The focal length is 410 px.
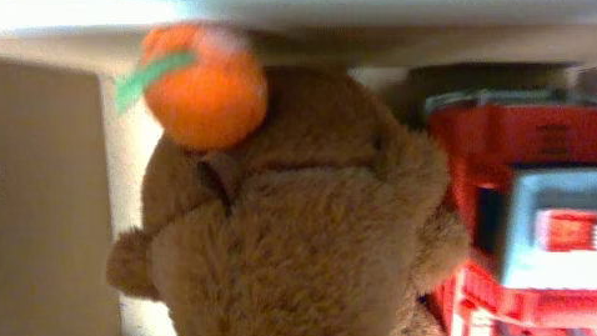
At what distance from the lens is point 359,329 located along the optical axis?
0.065 meters

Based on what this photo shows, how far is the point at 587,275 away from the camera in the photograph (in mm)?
93

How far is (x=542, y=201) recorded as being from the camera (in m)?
0.093

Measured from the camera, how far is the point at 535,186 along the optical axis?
9.3 cm

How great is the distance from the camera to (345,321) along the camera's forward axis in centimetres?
6.5

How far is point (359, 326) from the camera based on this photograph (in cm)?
6.6
